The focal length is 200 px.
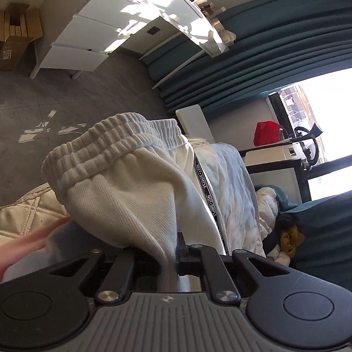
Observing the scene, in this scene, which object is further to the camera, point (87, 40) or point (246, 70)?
point (246, 70)

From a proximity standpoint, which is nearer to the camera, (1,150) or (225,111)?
(1,150)

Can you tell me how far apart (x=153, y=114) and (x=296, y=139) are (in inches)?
46.12

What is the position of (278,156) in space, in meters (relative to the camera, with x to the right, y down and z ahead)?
(0.573, -0.115, 1.033)

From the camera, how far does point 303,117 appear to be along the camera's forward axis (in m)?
1.550

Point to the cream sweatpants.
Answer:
[134,190]

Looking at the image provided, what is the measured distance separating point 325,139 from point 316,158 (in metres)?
0.643

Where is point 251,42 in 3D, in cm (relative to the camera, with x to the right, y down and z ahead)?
(66.3, -116.7, 139.3)

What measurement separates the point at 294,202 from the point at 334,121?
0.888 meters

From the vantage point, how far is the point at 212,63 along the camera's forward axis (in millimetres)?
1602

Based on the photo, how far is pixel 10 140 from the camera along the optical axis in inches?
25.93

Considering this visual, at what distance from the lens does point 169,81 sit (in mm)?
1799

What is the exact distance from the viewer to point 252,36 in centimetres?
136.7

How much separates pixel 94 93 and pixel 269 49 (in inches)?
57.03

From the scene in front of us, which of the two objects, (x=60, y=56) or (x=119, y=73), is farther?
(x=119, y=73)

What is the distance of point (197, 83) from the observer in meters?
1.702

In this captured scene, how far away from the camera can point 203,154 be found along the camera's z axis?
0.522 meters

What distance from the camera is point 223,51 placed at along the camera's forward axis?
4.663 feet
